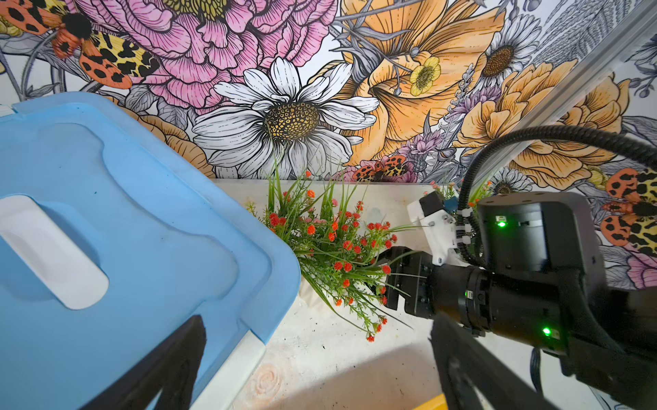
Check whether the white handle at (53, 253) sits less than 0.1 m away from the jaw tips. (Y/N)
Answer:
N
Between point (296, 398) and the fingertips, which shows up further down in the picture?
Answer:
point (296, 398)
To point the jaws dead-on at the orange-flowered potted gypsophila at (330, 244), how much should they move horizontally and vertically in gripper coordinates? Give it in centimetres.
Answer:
right: 1.0 cm, down: 7.5 cm
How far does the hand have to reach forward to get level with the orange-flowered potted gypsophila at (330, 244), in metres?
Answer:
approx. 0.150 m
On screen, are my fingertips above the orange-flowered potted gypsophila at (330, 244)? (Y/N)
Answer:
N
